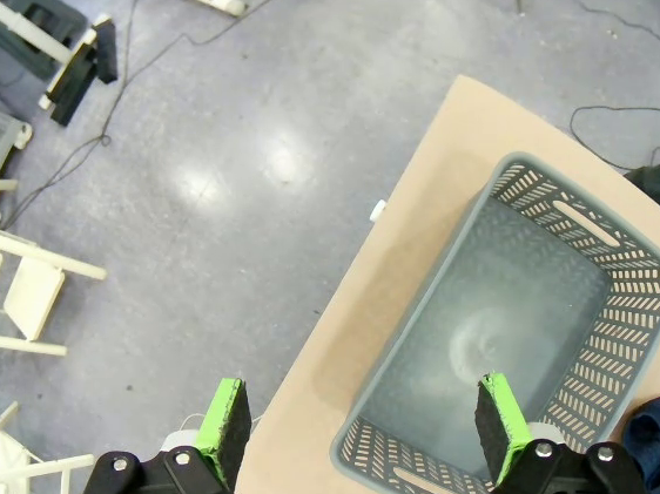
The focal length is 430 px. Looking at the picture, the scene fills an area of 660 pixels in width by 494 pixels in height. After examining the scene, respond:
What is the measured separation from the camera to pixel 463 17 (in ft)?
4.275

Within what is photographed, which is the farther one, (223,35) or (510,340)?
(223,35)

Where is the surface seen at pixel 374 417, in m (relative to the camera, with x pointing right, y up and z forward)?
(0.047, -0.184, 0.435)

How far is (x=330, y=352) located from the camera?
0.445 m

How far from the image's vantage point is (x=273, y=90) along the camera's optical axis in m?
1.349

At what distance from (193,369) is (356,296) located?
42.03 inches

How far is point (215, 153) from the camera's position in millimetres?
1356

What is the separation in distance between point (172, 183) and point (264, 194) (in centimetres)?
33.3

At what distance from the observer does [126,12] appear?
1.423 meters

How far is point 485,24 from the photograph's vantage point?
1.295 meters

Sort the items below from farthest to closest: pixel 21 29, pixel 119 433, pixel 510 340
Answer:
pixel 119 433
pixel 21 29
pixel 510 340

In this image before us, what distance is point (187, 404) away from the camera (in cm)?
132.4

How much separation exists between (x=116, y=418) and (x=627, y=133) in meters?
2.134

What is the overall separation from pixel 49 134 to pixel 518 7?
6.153 ft

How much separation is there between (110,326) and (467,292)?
4.381 feet

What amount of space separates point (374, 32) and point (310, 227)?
2.310 ft

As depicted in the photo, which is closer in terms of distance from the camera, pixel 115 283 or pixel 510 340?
pixel 510 340

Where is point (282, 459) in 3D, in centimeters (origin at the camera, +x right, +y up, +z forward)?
(-5.7, -24.4, 44.7)

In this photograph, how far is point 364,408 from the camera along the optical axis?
43.6 centimetres

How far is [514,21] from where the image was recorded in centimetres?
128.6

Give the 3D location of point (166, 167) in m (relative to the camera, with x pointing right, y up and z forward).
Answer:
(-0.562, 0.273, 1.371)

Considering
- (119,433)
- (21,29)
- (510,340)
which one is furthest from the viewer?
(119,433)
